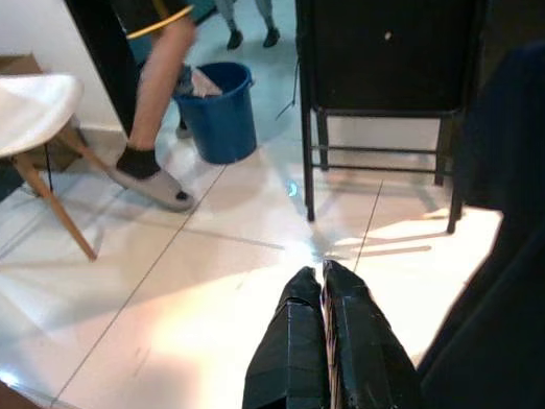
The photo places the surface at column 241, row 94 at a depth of 123.4 centimetres.
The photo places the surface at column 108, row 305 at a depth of 102.1 centimetres.
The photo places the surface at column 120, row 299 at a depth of 102.6 centimetres.
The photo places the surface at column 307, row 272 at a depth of 10.0 centimetres.
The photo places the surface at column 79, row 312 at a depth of 101.7 centimetres.
